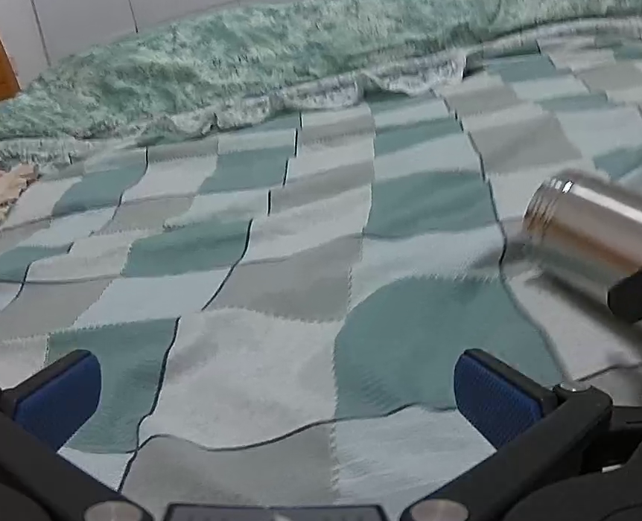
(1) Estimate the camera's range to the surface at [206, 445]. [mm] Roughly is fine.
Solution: 232 millimeters
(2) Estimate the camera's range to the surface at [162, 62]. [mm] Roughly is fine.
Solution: 998 millimeters
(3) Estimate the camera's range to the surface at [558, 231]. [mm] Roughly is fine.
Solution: 265 millimeters
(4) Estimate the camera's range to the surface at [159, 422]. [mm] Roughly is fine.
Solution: 254 millimeters
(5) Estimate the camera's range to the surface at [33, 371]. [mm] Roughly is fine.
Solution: 319 millimeters
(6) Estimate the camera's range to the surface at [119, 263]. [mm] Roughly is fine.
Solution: 450 millimeters
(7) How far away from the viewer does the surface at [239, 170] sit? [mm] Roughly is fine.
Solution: 631 millimeters
